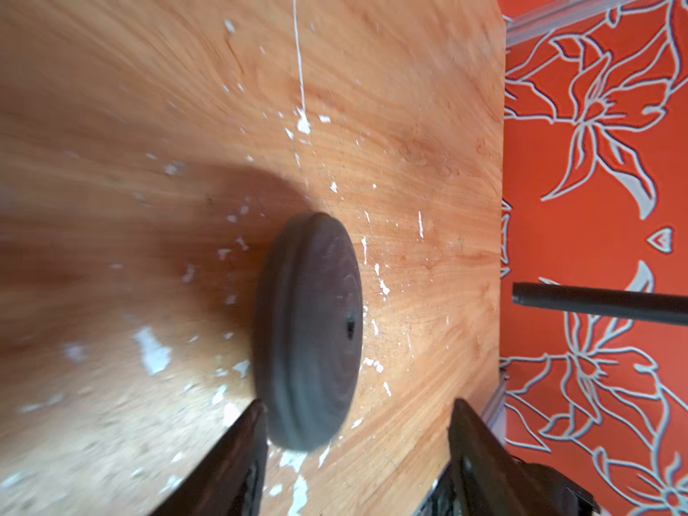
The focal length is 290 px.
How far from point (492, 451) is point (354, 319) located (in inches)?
3.73

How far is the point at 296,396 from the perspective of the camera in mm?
118

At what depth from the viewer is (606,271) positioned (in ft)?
1.797

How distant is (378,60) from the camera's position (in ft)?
0.793

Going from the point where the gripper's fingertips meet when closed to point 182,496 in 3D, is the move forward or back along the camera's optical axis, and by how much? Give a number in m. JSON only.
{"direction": "back", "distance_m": 0.035}

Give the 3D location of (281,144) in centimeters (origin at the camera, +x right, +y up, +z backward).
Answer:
(-3.6, 6.3, -17.1)

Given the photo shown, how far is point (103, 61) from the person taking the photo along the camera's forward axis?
11.0 cm

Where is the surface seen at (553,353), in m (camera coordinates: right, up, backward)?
(0.455, -0.194, -0.612)

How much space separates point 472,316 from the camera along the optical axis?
0.462m

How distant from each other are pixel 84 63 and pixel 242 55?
0.226ft

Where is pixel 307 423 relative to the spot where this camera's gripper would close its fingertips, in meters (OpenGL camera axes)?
(-0.020, -0.017, -0.028)

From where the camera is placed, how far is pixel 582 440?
1.913ft

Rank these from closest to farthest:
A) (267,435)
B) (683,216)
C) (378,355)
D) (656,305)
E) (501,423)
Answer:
(267,435)
(656,305)
(378,355)
(683,216)
(501,423)

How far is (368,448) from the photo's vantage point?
9.90 inches

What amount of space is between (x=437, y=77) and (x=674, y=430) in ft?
2.307

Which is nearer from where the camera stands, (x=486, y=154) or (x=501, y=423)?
(x=486, y=154)

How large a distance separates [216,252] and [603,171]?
0.721 meters

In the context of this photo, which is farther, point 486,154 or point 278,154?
point 486,154

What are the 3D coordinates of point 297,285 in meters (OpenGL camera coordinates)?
(-0.019, -0.010, -0.121)

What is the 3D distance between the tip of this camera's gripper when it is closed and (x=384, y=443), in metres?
0.208

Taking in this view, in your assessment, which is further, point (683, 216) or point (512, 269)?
point (512, 269)

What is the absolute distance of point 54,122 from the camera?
0.335 ft

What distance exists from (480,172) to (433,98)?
0.197m

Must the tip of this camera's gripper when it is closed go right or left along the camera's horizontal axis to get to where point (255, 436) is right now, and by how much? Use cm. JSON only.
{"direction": "left", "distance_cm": 2.9}

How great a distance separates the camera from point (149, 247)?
124 mm

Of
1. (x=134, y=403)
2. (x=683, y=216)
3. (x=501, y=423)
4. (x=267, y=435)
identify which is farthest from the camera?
(x=501, y=423)

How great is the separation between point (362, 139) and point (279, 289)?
155mm
